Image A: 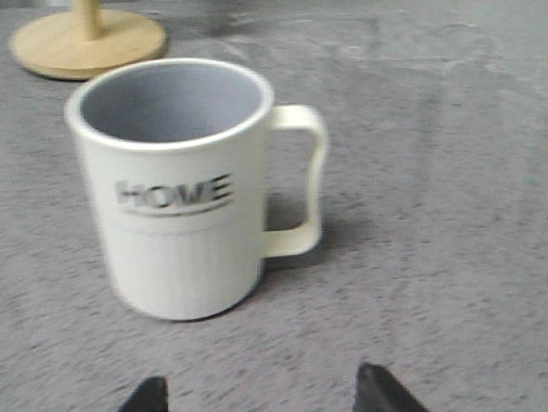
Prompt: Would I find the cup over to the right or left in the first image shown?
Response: Left.

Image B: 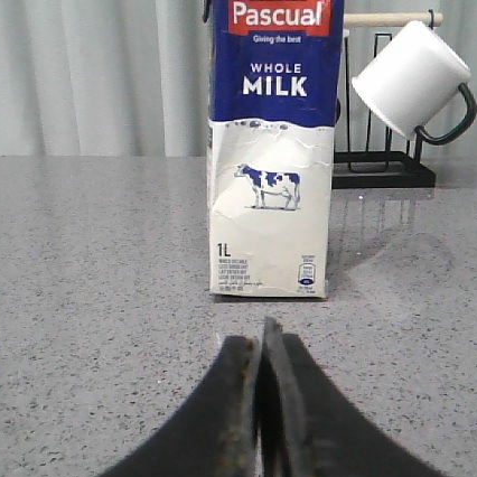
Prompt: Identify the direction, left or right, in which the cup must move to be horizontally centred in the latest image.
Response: Left.

